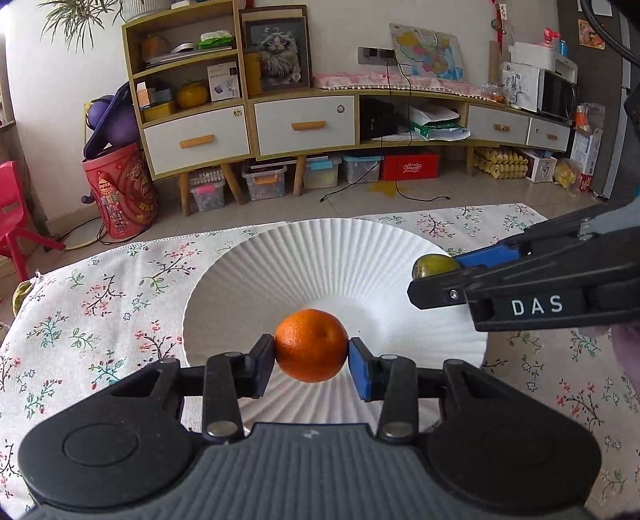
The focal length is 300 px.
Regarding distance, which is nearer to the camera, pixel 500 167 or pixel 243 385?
pixel 243 385

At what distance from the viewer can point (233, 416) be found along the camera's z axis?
6.6 cm

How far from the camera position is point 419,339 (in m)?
0.198

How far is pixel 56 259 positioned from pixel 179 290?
1.206m

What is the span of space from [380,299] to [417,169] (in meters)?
1.186

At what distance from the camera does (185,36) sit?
2.646ft

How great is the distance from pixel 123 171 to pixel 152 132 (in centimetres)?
19.7

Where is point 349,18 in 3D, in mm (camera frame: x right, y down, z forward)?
(166, -1112, 933)

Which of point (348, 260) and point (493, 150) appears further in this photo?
point (493, 150)

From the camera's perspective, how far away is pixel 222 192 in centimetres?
110.8

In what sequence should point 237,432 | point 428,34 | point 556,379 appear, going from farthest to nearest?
point 428,34 > point 556,379 > point 237,432

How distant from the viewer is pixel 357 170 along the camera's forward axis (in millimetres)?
1198

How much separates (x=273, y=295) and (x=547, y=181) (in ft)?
6.374

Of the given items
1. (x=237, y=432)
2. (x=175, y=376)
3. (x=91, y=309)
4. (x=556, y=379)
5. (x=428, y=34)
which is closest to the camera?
(x=237, y=432)

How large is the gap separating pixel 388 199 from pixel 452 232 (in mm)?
827

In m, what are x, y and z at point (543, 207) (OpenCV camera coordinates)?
(1.152, -0.331, 1.122)

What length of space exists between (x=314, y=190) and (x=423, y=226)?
2.964 ft

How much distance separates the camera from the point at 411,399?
0.073 m

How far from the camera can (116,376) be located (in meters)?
0.193

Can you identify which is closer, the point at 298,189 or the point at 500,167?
the point at 298,189

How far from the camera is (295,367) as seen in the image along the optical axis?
14.4cm

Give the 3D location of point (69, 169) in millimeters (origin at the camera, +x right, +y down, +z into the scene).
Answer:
(-1160, -503, 1009)

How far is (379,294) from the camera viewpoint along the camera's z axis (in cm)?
24.5
